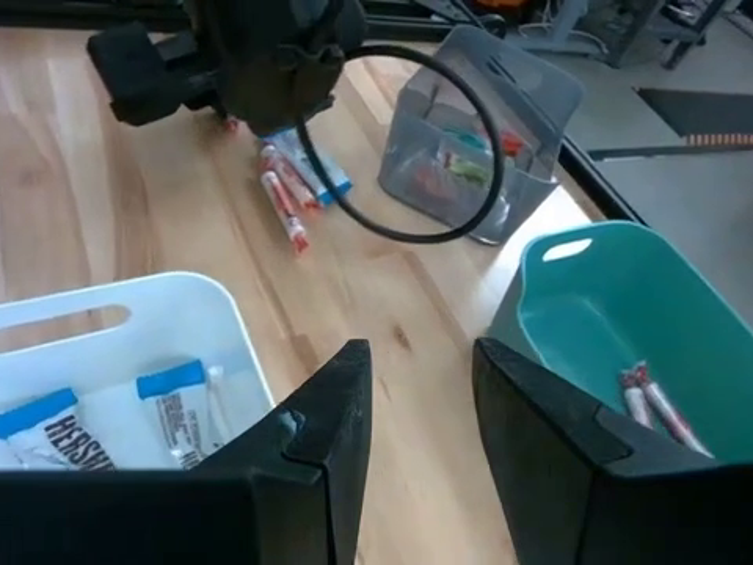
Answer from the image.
Q: left or right of the gripper, the teal bin located at (576, 314)?
A: That's right.
Q: What is the depth gap between the gripper fingertips and the teal bin located at (576, 314), along the approach direction only?
A: Approximately 267 millimeters.
